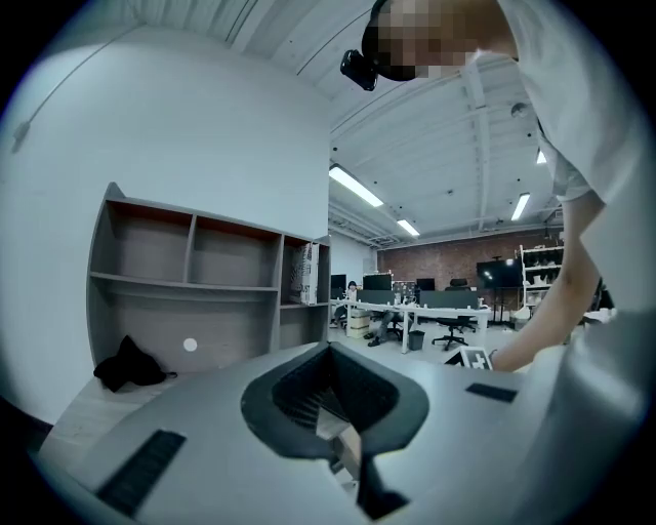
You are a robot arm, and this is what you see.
With the point at 314,155 as zero, what's the depth of the point at 338,126 (cm)? Roughly is fine.
Answer: 62cm.
From the camera, how far is the point at 368,267 (cm)? Roughly is fine.
Answer: 578cm.
If you stretched a string from the point at 368,267 straight to the point at 386,229, how long would it be (cm)? Roughly is fine.
Answer: 169cm.
Measured from the camera, is the point at 386,229 farther than the point at 207,264? Return a boolean.
Answer: True
Find the depth of the point at 393,140. I need it in cm. Roughly is fine.
Answer: 165cm.
How far is the point at 426,258 from me, looking through this camera (cm)? Roughly is fine.
Answer: 455cm.
